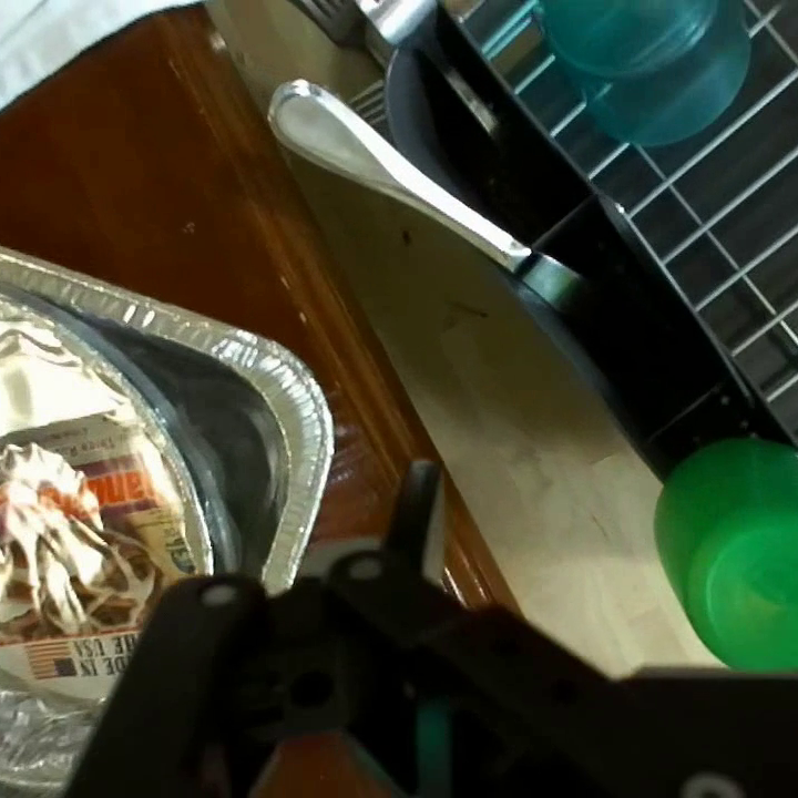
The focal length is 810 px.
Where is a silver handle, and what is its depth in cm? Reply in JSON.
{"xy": [392, 171], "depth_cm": 30.8}
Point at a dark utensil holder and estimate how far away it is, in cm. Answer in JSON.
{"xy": [609, 321], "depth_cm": 40.8}
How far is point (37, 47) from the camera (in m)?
0.374
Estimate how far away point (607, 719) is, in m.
0.079
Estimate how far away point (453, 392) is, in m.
0.523
